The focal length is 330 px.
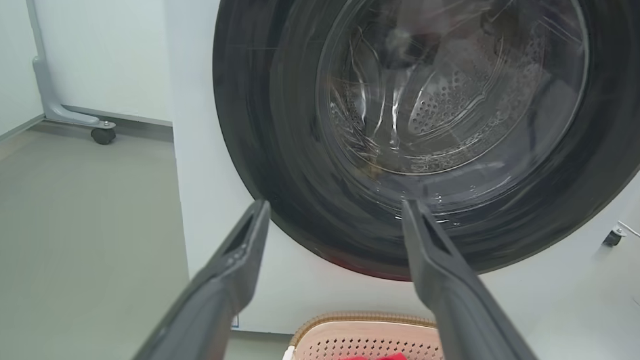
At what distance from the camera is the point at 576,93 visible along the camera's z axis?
14.75 inches

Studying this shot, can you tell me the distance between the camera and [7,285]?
611 millimetres

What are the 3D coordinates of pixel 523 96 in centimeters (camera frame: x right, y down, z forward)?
(25.6, -10.6, 40.8)

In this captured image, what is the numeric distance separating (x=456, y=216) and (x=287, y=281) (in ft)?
0.900

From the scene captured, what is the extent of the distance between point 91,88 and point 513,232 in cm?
133.7

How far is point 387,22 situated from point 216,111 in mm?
205

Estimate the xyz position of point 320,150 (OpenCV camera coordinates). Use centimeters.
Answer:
(0.2, -3.5, 40.3)

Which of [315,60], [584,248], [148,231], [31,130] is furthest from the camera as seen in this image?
[31,130]

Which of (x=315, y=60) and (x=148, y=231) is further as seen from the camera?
(x=148, y=231)

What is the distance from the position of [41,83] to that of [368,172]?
1.235m

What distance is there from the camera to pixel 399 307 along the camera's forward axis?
0.549 meters

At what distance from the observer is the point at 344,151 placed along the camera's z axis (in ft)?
1.370

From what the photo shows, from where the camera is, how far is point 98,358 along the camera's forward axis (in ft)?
1.719

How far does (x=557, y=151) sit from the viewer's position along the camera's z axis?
0.406m

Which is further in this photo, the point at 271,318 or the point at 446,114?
the point at 271,318

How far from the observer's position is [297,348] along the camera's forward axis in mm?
437

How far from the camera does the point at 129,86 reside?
1158 mm

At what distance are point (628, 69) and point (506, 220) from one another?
217 mm

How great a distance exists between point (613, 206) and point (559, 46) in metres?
0.245

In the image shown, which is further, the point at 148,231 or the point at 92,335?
the point at 148,231

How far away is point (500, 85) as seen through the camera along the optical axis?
40.9 cm

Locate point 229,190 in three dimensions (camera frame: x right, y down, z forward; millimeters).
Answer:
(-117, 14, 439)

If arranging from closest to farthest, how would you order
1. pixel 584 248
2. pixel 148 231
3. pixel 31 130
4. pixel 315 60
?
pixel 315 60 → pixel 584 248 → pixel 148 231 → pixel 31 130
